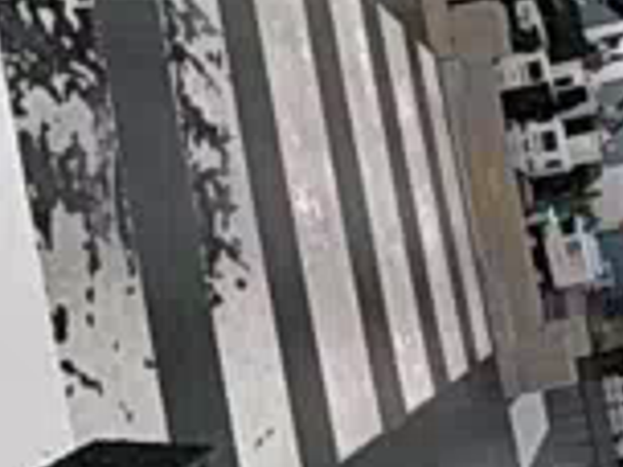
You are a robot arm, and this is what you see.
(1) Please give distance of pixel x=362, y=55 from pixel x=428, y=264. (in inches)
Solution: 48.6 inches.
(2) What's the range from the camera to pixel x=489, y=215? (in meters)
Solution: 6.996 meters.
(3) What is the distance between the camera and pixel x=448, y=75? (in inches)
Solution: 269.6 inches.
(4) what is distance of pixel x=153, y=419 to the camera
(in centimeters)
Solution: 225.3 centimeters.
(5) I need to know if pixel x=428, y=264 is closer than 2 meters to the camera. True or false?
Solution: False.
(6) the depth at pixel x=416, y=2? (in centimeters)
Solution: 622.2 centimeters.
